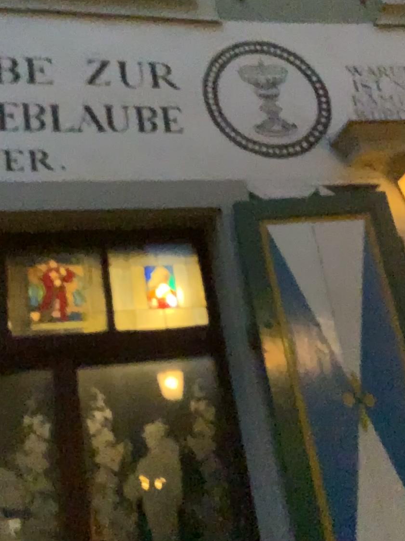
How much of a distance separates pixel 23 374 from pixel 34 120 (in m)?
1.16

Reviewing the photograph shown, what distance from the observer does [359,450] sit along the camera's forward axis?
3.35 m

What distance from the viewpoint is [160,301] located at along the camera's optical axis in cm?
367

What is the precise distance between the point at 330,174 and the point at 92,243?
124cm

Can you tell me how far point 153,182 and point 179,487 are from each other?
4.43 ft

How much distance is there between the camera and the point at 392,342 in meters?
3.54

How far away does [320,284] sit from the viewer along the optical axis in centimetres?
357

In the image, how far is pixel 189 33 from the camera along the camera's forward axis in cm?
397

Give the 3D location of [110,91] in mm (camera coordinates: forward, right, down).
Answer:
(3710, -447, -867)

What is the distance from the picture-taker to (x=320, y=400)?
3.38 meters

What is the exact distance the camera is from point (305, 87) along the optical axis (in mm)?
4057

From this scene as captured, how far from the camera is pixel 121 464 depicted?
337 centimetres

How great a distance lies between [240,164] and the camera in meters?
3.78

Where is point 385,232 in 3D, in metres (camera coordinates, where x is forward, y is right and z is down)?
(3.74, 0.86, -0.18)

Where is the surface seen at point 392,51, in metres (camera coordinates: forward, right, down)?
(4.29, 1.05, -1.20)
